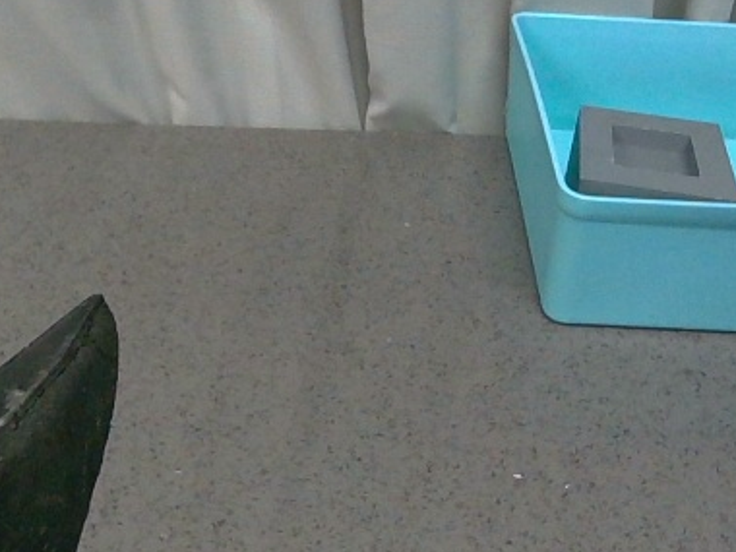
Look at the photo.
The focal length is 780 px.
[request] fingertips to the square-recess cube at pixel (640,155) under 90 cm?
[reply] yes
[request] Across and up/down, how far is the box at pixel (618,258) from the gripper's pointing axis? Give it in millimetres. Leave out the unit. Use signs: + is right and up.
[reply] +135, -189
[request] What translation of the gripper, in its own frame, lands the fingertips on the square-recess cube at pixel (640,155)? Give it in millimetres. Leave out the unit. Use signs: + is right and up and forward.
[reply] +168, -167, +346
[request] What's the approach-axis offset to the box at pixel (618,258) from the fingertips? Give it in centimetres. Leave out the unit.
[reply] 26.8
